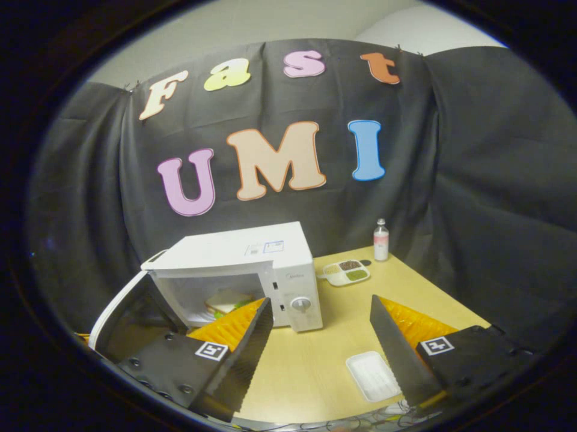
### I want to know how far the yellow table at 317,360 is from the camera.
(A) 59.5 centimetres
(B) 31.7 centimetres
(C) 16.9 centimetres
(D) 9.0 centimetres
(B)

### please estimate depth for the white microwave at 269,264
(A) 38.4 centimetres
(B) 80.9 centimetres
(A)

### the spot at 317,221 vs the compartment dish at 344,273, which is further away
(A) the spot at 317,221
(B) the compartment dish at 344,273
(A)

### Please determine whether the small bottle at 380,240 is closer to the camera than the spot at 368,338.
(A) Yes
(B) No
(B)

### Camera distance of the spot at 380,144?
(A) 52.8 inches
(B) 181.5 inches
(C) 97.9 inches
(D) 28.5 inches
(D)

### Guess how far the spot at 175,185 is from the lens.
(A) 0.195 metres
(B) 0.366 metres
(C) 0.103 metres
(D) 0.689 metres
(D)

